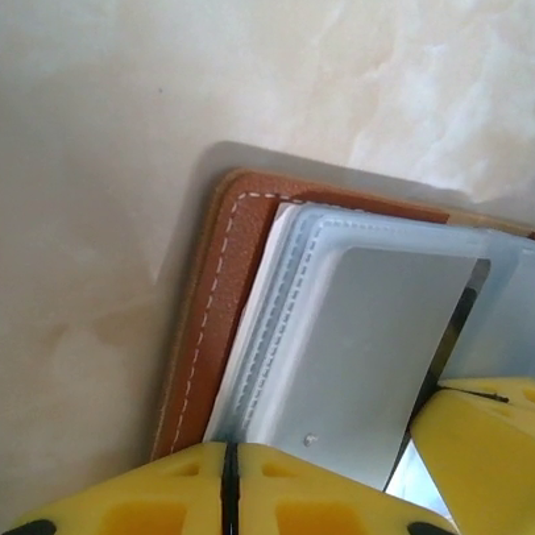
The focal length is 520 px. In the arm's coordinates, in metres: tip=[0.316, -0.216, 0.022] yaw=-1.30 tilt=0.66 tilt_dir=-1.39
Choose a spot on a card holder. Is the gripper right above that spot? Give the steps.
Card holder: pixel (204, 314)
Spot straight below the gripper: (205, 440)
Gap right in the image ≈ -0.003 m
Gap up in the image ≈ 0.033 m
Image right, in the arm's axes = (cos(yaw), sin(yaw)) = (cos(-1.30), sin(-1.30)) = (0.267, -0.964)
Image up, in the arm's axes = (-sin(yaw), cos(yaw)) = (0.964, 0.267)
Move = gap right * image right + gap up * image up = -0.003 * (0.267, -0.964) + 0.033 * (0.964, 0.267) = (0.031, 0.012) m
Target = tip + move = (0.316, -0.216) + (0.031, 0.012) = (0.347, -0.204) m
Length of the move = sqrt(0.031^2 + 0.012^2) = 0.033 m
Lined up (within 0.02 m)? 0.033 >= 0.02, so no
